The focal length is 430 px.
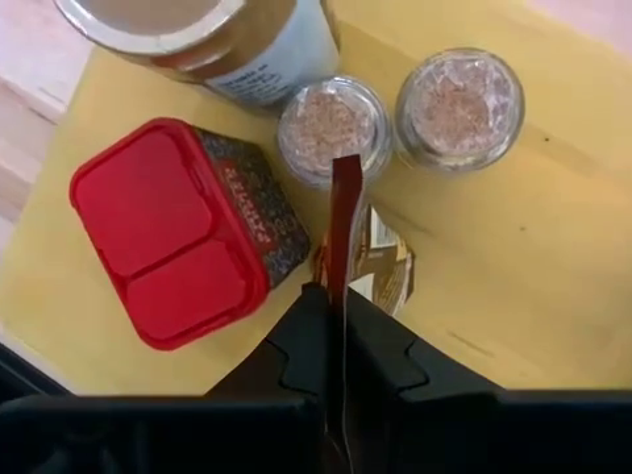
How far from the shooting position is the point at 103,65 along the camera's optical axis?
21.1 cm

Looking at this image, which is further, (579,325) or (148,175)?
(579,325)

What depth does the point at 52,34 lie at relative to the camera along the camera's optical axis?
214 millimetres

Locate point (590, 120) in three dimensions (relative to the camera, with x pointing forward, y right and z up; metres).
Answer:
(0.179, 0.112, 0.047)

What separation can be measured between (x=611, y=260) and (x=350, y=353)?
15.3cm

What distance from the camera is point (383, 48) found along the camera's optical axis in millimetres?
187

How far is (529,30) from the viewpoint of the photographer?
0.583 ft

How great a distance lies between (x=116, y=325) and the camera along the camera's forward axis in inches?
9.03

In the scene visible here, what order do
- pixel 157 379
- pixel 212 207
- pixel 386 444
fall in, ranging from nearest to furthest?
pixel 386 444 < pixel 212 207 < pixel 157 379

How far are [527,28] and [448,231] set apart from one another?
8.9 centimetres

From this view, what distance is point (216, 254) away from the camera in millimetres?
125

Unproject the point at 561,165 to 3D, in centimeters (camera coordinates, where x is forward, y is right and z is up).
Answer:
(18.2, 10.2, 3.0)

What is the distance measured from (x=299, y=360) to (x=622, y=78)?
18.3cm

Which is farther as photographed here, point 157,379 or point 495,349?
point 157,379

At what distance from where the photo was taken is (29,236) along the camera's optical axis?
0.759 ft

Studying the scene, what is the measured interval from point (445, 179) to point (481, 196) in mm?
17

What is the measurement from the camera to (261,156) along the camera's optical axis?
0.634ft
